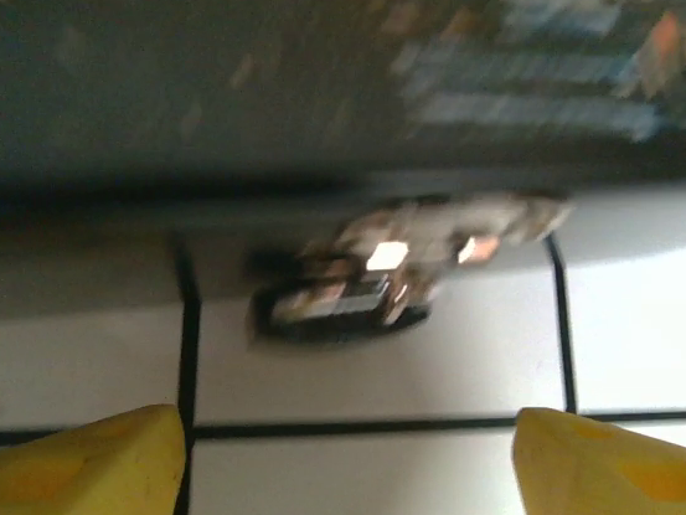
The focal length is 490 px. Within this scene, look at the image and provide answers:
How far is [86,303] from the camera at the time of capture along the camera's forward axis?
9.2cm

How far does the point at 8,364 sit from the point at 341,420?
0.073 m

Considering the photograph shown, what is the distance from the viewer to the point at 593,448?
7.3cm

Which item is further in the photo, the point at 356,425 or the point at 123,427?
the point at 356,425

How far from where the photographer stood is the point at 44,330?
10.4 cm

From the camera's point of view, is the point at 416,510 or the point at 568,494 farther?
the point at 416,510

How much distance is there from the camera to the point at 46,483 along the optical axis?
0.237ft

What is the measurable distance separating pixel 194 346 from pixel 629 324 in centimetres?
12.1

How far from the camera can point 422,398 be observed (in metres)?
0.122

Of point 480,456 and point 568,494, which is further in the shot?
point 480,456

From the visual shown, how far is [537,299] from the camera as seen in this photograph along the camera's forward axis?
13.6cm

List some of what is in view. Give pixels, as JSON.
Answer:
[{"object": "blurred padlock", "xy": [338, 305]}]

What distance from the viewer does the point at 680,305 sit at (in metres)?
0.148

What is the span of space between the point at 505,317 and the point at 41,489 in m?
0.108

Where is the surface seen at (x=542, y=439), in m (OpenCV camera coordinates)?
(0.033, 0.030, 0.082)

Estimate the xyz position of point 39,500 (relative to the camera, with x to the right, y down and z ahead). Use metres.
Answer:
(-0.038, 0.030, 0.061)

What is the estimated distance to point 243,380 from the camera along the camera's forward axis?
112 mm

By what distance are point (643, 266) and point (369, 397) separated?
0.309ft
